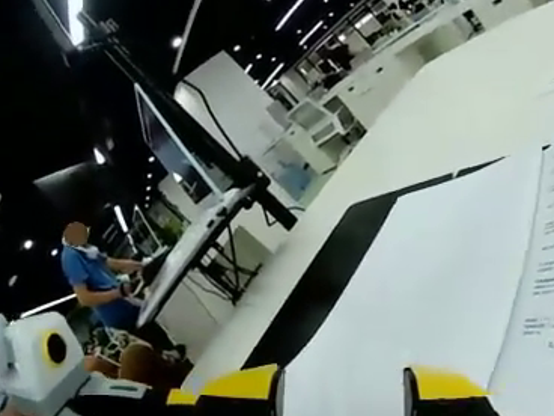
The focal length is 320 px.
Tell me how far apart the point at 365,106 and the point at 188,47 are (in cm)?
298.5

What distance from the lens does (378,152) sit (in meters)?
0.553

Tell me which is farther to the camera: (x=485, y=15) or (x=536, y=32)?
(x=485, y=15)

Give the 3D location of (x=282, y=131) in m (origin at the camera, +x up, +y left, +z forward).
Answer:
(0.998, -0.050, 4.116)

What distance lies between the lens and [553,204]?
15.1cm

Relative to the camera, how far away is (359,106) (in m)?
2.718

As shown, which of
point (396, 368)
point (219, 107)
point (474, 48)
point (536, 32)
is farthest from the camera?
point (219, 107)

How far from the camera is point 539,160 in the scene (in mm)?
189

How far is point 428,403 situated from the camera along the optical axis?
7.0 centimetres

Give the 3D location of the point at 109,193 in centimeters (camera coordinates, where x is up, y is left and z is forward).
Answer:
(9.6, 96.0, 163.1)

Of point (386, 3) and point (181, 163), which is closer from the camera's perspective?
point (181, 163)

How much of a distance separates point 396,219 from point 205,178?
0.969ft

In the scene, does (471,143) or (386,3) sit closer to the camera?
(471,143)

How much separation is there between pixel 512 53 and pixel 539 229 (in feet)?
1.570

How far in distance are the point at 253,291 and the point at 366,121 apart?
2.580m

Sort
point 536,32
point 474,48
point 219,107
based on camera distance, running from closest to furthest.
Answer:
point 536,32, point 474,48, point 219,107

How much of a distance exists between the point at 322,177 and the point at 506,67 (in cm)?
337.5

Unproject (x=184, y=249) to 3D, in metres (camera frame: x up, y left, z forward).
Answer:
(-0.072, 0.170, 0.559)

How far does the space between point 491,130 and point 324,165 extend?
3337 mm

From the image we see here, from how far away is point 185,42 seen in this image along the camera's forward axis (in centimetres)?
376.5

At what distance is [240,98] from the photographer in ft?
14.802

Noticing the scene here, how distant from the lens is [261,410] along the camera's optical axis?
7.3cm

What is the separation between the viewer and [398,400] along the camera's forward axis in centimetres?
14.9
